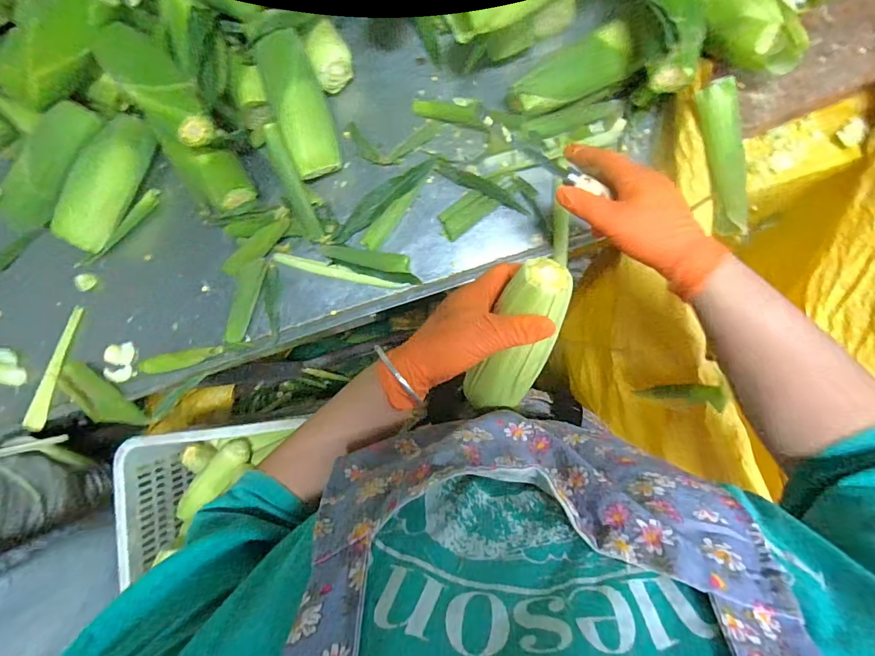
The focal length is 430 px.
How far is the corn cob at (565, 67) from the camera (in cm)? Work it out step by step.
Edges: (515, 107), (633, 42)
Real size ≈ 17.0 cm
Size in the image = sqrt((633 - 515)^2 + (107 - 42)^2) = 135 px
Distance from the camera = focal length * real size / size in the image = 430 * 17.0 / 135 = 54.1 cm
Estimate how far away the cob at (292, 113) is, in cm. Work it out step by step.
Edges: (270, 33), (326, 173)
Real size ≈ 19.9 cm
Size in the image = sqrt((326 - 270)^2 + (173 - 33)^2) = 151 px
Distance from the camera = focal length * real size / size in the image = 430 * 19.9 / 151 = 56.7 cm
